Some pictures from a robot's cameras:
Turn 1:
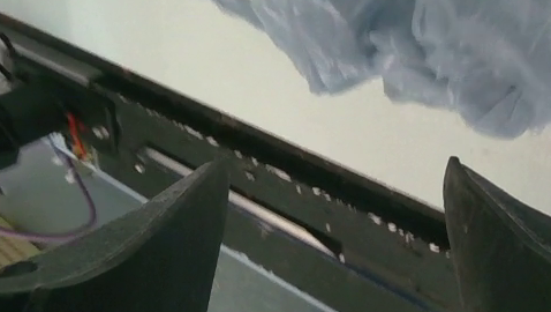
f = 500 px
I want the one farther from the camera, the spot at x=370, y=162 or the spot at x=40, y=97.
The spot at x=40, y=97

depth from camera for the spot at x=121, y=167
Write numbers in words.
Fifty-seven centimetres

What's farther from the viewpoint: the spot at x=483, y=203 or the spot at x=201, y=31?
The spot at x=201, y=31

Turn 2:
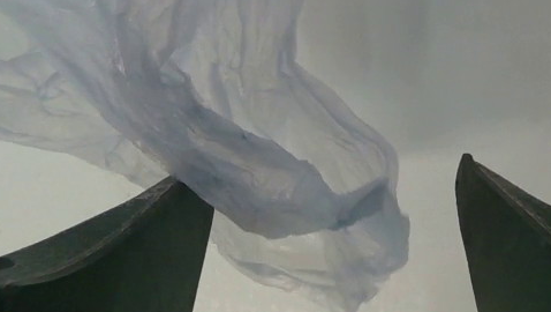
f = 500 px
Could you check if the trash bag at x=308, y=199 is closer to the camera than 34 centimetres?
Yes

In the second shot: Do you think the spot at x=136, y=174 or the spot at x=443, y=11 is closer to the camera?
The spot at x=443, y=11

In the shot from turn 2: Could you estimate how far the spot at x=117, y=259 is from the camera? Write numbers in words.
Nine centimetres

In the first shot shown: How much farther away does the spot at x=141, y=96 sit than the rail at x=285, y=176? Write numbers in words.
Nine centimetres

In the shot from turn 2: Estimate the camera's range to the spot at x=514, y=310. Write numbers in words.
Ten centimetres

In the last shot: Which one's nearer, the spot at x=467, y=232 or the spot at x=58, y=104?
The spot at x=467, y=232

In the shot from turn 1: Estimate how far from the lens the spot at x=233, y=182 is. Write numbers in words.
Forty-six centimetres

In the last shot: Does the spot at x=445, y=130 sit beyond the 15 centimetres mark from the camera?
Yes

